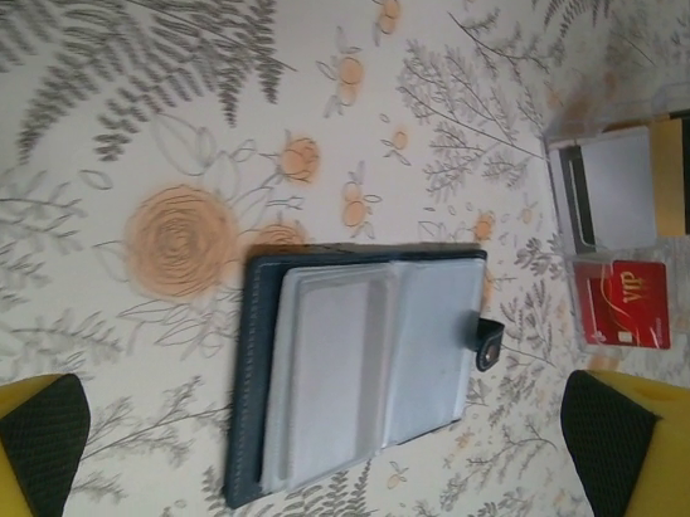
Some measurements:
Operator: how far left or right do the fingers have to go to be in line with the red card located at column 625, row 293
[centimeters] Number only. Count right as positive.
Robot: 22.4
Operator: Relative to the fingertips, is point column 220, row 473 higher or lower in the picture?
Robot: lower
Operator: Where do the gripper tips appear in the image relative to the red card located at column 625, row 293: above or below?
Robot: below
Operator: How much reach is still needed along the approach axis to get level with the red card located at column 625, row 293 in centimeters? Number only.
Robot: 22.5
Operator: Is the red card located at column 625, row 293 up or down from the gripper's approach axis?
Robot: down
